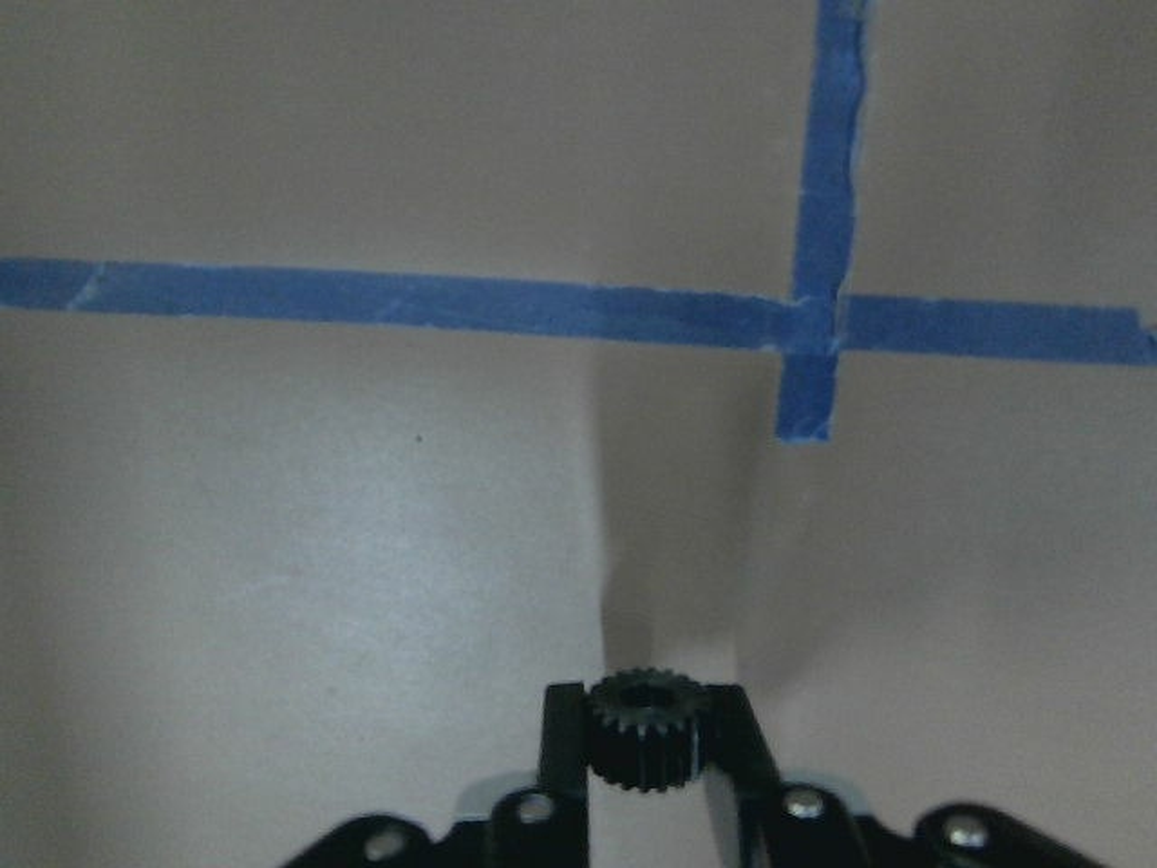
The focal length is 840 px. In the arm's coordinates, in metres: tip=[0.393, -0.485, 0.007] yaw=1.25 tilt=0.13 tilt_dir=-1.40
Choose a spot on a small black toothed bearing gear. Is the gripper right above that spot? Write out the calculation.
Small black toothed bearing gear: pixel (648, 740)
Spot straight below the gripper: (644, 736)
Gap right in the image ~ 0.001 m
Gap up in the image ~ 0.013 m
Image right, in the arm's axes = (cos(yaw), sin(yaw)) = (cos(1.25), sin(1.25)) = (0.315, 0.949)
Image up, in the arm's axes = (-sin(yaw), cos(yaw)) = (-0.949, 0.315)
Move = gap right * image right + gap up * image up = 0.001 * (0.315, 0.949) + 0.013 * (-0.949, 0.315) = (-0.012, 0.005) m
Target = tip + move = (0.393, -0.485) + (-0.012, 0.005) = (0.381, -0.480) m
Distance to move = sqrt((-0.012)**2 + 0.005**2) = 0.013 m
Lined up (within 0.02 m)? 0.013 < 0.02, so yes
